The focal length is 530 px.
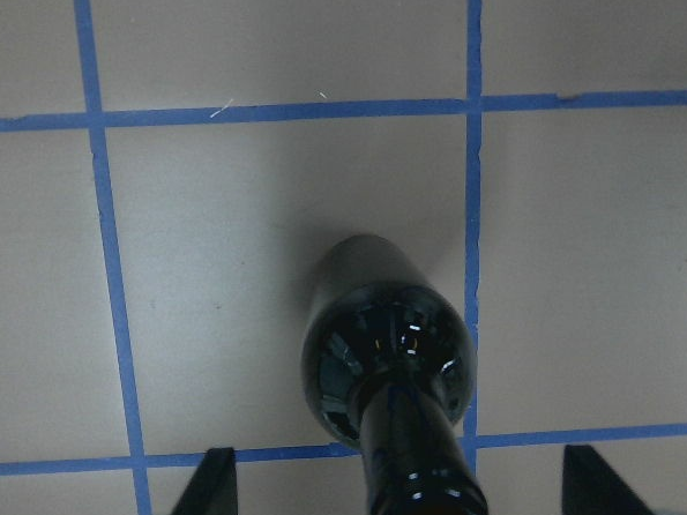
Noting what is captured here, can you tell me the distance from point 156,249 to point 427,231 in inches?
7.12

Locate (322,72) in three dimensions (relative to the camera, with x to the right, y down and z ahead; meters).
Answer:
(-0.013, -0.116, 0.337)

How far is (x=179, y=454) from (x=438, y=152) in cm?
27.9

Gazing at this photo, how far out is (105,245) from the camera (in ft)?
1.168

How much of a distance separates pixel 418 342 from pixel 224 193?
0.663 feet

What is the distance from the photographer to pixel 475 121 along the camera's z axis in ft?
1.129

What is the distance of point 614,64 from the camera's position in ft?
1.110

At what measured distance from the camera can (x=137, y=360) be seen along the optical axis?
37.2 cm

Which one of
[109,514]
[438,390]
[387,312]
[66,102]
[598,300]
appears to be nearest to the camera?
[438,390]

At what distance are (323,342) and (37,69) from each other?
0.873 feet

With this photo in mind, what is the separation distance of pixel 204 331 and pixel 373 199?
5.78 inches

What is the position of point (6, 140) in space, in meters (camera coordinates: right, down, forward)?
(-0.213, -0.074, 0.342)

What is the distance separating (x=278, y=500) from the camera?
0.395 meters

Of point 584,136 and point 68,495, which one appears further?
point 68,495

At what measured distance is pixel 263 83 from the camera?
338 millimetres

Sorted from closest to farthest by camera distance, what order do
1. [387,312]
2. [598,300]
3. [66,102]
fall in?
[387,312] → [66,102] → [598,300]

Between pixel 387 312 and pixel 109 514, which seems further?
pixel 109 514

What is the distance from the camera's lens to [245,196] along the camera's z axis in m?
0.351

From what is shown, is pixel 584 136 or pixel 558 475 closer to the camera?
pixel 584 136

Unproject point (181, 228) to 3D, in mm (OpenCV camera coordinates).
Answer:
(-106, -19, 355)

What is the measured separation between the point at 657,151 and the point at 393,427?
302 mm

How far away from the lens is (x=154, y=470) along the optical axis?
15.30 inches

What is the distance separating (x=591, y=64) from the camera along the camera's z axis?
0.338 meters
